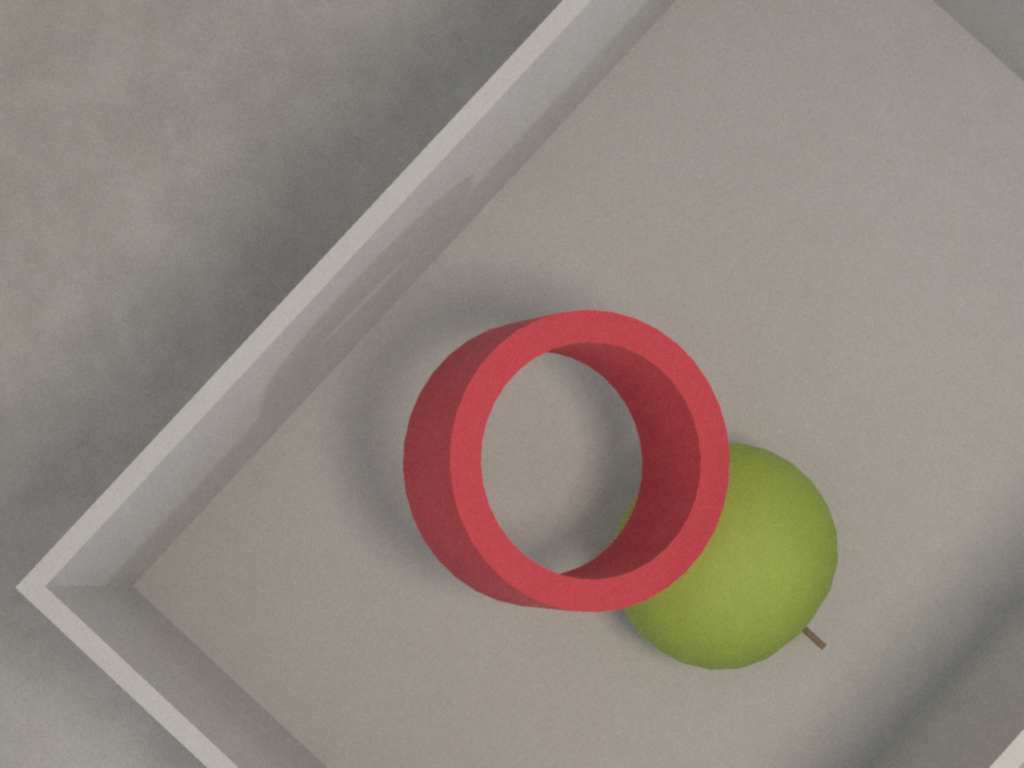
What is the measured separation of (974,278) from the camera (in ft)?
2.971

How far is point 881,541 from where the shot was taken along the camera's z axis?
0.898 metres

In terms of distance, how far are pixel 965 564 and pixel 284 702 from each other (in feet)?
0.848

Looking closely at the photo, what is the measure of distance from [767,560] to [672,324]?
4.82 inches

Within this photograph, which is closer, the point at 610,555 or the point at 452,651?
the point at 610,555

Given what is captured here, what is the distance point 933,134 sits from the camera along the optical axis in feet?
2.986

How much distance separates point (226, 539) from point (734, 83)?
257mm

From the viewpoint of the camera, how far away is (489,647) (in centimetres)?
89.5

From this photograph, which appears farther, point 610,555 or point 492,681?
point 492,681

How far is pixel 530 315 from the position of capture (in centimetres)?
90.5

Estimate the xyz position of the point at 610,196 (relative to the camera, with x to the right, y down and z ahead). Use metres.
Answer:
(0.037, -0.071, 0.909)

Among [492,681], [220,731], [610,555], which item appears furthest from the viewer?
[492,681]

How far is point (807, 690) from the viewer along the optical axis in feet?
2.930

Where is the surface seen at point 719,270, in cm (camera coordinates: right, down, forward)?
(7.8, -4.3, 90.6)

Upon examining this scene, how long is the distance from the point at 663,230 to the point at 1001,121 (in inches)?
5.30

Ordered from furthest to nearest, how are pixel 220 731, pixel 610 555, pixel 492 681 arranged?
pixel 492 681, pixel 610 555, pixel 220 731

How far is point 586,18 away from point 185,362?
0.757 ft

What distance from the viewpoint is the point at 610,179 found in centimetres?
90.9

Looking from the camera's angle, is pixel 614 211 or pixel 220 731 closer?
pixel 220 731

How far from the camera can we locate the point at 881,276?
90.6 centimetres

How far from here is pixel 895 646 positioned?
0.894m

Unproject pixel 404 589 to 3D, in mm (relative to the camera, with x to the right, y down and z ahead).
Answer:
(-40, 77, 897)

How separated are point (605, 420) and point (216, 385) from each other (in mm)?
209
